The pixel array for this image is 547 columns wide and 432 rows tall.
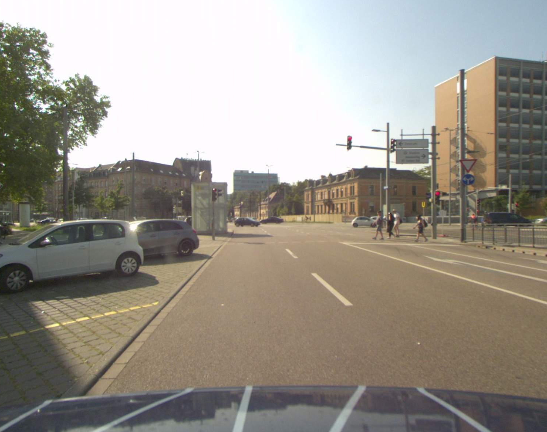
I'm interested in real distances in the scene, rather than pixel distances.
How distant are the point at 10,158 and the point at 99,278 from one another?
2332 cm

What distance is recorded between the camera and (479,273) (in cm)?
914

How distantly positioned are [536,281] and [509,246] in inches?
378

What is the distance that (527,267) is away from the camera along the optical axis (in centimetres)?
1076

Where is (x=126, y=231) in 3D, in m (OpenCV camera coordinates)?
(-3.78, 0.39, 8.26)

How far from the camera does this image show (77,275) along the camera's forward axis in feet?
23.9

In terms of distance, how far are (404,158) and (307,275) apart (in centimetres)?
1500

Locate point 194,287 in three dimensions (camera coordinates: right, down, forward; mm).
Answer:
(-1851, 1659, 7591)

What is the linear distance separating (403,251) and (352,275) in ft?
21.6

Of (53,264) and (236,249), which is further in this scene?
(236,249)

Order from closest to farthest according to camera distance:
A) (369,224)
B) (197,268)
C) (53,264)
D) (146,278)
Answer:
1. (53,264)
2. (146,278)
3. (197,268)
4. (369,224)

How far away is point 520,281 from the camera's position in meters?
8.29

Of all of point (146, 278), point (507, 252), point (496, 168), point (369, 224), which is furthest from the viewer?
point (496, 168)

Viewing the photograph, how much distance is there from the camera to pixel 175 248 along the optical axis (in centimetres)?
1197

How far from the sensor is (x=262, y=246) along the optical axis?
1662cm

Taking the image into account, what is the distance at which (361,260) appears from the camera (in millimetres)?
11207

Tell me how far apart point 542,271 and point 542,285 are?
2481mm

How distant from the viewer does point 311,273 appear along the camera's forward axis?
29.8ft

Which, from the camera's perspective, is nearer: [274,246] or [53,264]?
[53,264]

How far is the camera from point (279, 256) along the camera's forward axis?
41.8 ft

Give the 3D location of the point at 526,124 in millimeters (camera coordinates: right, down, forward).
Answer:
(59418, -21667, 84271)

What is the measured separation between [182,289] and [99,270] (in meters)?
2.14

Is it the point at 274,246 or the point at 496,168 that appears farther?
the point at 496,168
